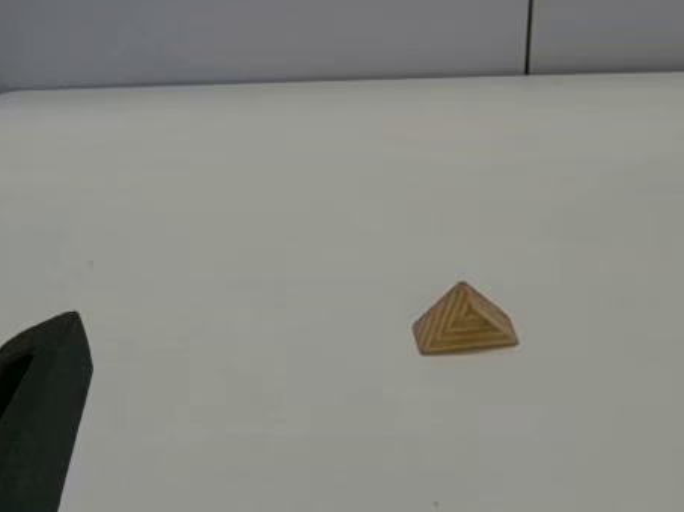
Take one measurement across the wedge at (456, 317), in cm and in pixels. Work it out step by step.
True size ≈ 4.4 cm
Endpoints: (413, 324), (504, 311)
Size in the image = √((504 − 413)² + (324 − 311)²) = 92 px
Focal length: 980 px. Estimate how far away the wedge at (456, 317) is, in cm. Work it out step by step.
Distance = focal length × true size ÷ size in the image = 980 × 4.4 ÷ 92 = 46.9 cm
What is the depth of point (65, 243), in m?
0.55
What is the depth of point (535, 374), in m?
0.45
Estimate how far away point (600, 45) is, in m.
0.70
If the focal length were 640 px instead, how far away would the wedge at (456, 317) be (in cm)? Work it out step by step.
Distance = focal length × true size ÷ size in the image = 640 × 4.4 ÷ 92 = 30.6 cm
